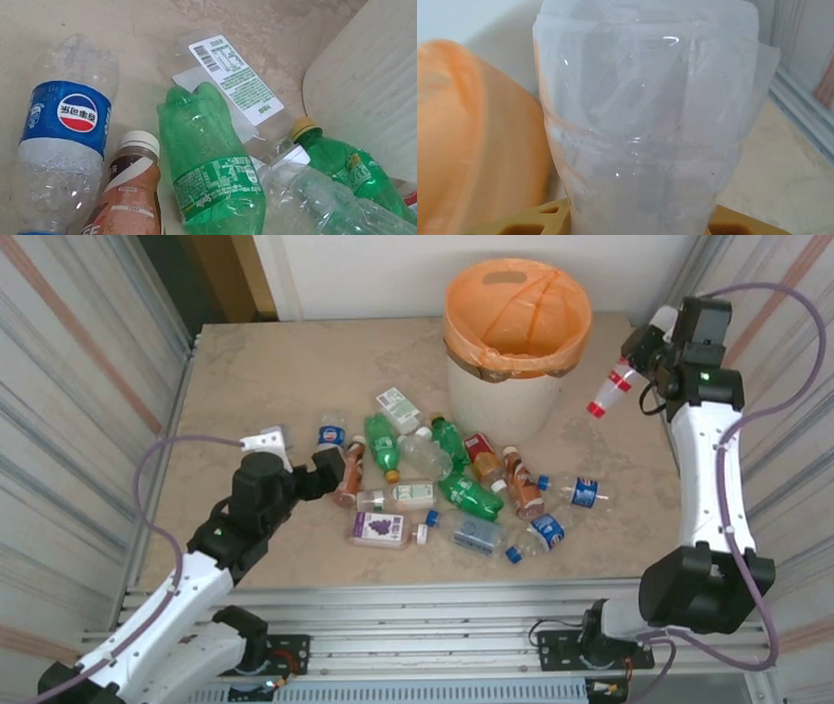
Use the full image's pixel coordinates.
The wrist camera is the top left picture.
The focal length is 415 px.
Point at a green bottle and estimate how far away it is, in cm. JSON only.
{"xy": [210, 186], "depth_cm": 28.2}
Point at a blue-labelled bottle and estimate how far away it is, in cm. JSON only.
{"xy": [63, 153], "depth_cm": 24.9}
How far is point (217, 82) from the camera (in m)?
0.36
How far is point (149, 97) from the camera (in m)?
0.37
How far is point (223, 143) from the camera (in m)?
0.30
